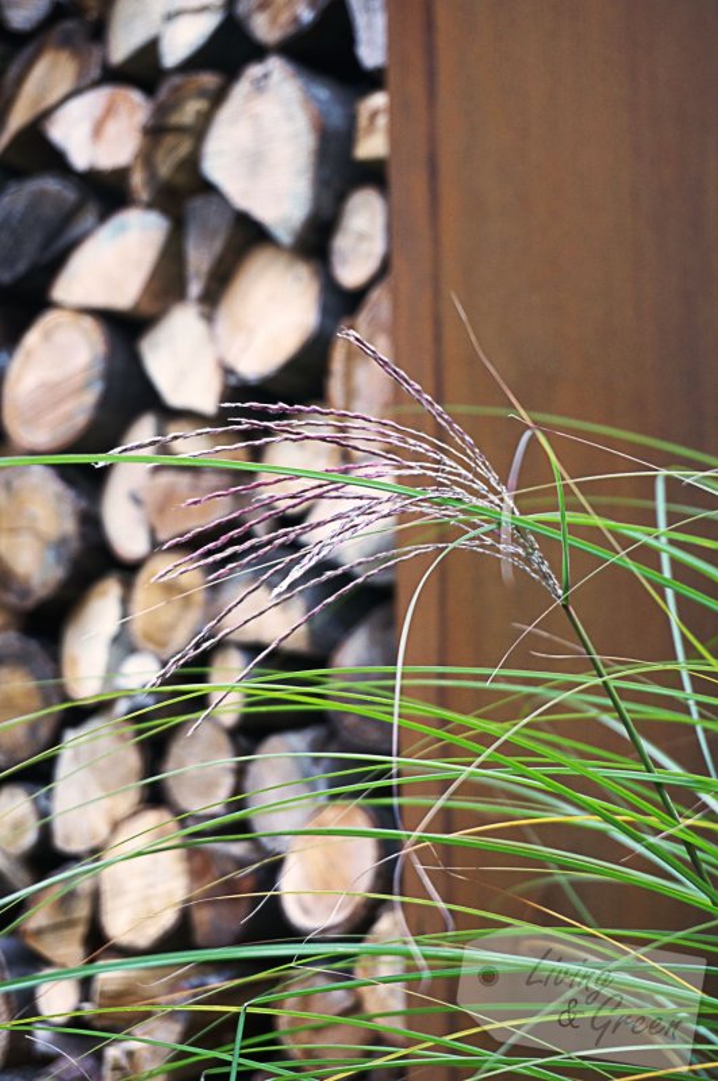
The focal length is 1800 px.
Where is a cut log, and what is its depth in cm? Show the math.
Location: (283, 147)
Edge pixels: (276, 57), (288, 243)
Size in the image = √((288 − 276)² + (243 − 57)²) = 186 px
True size ≈ 17.0 cm
Depth = focal length × true size ÷ size in the image = 1800 × 17.0 ÷ 186 = 164.5 cm
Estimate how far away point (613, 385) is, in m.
1.423
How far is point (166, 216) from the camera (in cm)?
180.9
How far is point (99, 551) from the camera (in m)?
1.832
